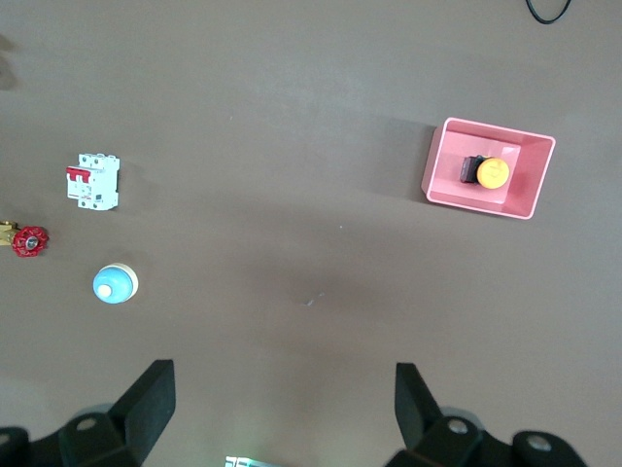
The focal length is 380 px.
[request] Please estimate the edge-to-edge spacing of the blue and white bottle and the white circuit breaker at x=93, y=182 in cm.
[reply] 9.2 centimetres
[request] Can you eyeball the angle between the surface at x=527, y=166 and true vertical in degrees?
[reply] 4 deg
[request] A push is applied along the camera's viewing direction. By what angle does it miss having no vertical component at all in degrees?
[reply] 77 deg
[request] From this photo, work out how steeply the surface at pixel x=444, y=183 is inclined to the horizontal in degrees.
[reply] 1 deg
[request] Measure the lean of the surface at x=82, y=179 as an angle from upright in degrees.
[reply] 75 deg
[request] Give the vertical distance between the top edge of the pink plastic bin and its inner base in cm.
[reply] 6.8 centimetres
